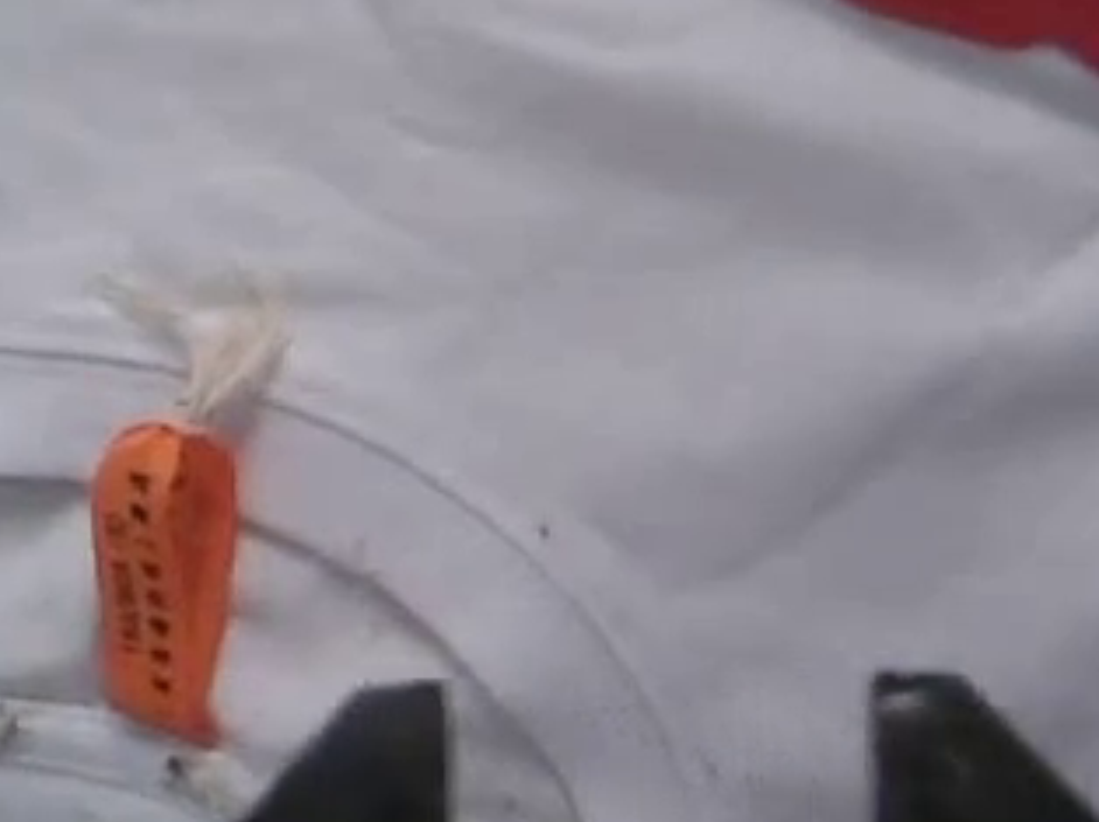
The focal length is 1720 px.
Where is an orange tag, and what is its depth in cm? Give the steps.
Location: (166, 487)
Endpoints: (99, 584), (229, 584)
Size in the image = 229 - 99 = 130 px
Actual size ~ 1.8 cm
Depth = focal length * actual size / size in the image = 1720 * 1.8 / 130 = 23.8 cm
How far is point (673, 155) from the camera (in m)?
0.24
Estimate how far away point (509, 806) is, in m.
0.25
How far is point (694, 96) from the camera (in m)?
0.23
